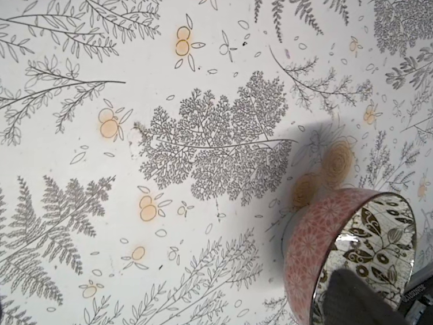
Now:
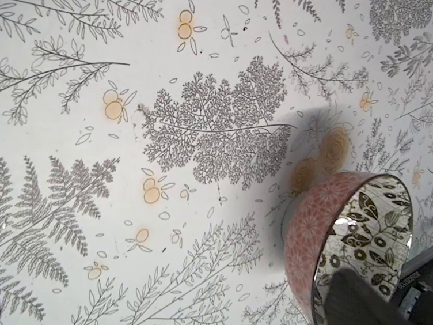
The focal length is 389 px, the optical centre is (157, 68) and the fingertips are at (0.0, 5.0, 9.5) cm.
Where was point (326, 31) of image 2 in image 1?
[328, 44]
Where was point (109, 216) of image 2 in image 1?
[105, 235]
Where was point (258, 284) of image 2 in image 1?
[257, 300]
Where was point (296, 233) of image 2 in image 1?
[296, 251]
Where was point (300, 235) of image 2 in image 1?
[299, 254]
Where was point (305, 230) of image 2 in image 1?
[305, 248]
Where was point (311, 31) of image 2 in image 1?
[313, 44]
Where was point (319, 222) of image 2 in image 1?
[319, 241]
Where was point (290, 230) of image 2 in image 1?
[290, 248]
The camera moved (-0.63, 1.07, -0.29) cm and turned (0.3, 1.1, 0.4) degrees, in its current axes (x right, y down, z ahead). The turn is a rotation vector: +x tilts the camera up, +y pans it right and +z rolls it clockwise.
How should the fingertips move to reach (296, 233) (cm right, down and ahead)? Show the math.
Match in image 1: (296, 251)
Lens distortion: small
With the camera's turn undone = (296, 251) rotated by (-0.3, -1.1, -0.4) degrees = (289, 251)
Shift in y = 251 - 233 = 18 px
Pixels from centre = 251 - 68 = 183 px
Depth = (focal length · move down - pixels from centre · move ahead) / shift = (389 · 1.07 - 183 · (-0.29)) / 18 = (416.23 - (-53.07)) / 18 = 469.3 / 18 = 26.1 cm
Right of the camera ≈ 9.3 cm
Down from the camera ≈ 10.4 cm
From the fingertips = (right, down, depth) - fingertips = (9.3, 10.4, 26.1) - (0.0, 5.0, 9.5) = (9.3, 5.4, 16.6) cm
Between the fingers? no
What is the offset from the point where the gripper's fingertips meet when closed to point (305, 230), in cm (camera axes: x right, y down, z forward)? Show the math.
Match in image 1: (305, 248)
Lens distortion: small
With the camera's turn undone = (305, 248) rotated by (-0.3, -1.1, -0.4) degrees = (298, 248)
Shift in y = 248 - 230 = 18 px
Pixels from centre = 248 - 68 = 180 px
Depth = (focal length · move down - pixels from centre · move ahead) / shift = (389 · 1.07 - 180 · (-0.29)) / 18 = (416.23 - (-52.2)) / 18 = 468.43 / 18 = 26.0 cm
Right of the camera ≈ 9.9 cm
Down from the camera ≈ 10.1 cm
From the fingertips = (right, down, depth) - fingertips = (9.9, 10.1, 26.0) - (0.0, 5.0, 9.5) = (9.9, 5.1, 16.5) cm
Between the fingers? no
